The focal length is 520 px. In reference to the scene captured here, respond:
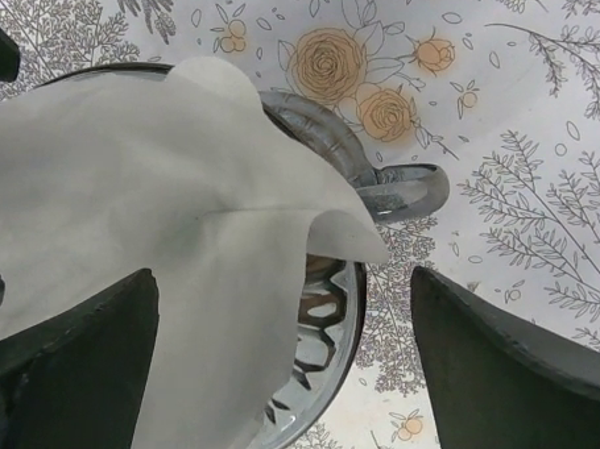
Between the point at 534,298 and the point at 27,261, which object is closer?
the point at 27,261

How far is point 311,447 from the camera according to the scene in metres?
0.32

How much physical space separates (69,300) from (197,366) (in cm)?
3.7

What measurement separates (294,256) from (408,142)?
0.19 metres

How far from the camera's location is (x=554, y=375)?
0.238 feet

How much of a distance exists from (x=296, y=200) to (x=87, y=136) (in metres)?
0.05

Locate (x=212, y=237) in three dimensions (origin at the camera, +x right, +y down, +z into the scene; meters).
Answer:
(-0.018, 0.003, 0.107)

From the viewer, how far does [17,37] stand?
27.8 cm

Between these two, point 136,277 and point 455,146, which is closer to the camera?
point 136,277

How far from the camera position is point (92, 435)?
99mm

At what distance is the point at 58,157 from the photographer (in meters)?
0.11

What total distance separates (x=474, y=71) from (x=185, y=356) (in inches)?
8.80

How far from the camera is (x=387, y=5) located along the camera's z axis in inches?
10.42

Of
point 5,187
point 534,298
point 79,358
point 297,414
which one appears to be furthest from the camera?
point 534,298

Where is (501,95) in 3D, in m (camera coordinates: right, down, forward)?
(0.105, -0.068, 0.270)

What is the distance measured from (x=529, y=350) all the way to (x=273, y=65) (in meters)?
0.22

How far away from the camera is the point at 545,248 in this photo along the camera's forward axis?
284mm

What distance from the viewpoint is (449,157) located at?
0.911ft

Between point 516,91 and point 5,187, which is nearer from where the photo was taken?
point 5,187

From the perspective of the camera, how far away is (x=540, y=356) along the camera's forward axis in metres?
0.08

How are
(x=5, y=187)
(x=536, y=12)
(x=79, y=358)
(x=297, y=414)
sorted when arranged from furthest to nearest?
(x=536, y=12)
(x=297, y=414)
(x=5, y=187)
(x=79, y=358)

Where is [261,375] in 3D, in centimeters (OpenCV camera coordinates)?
(-0.8, 3.1, 10.6)

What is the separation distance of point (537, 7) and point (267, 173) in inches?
8.95
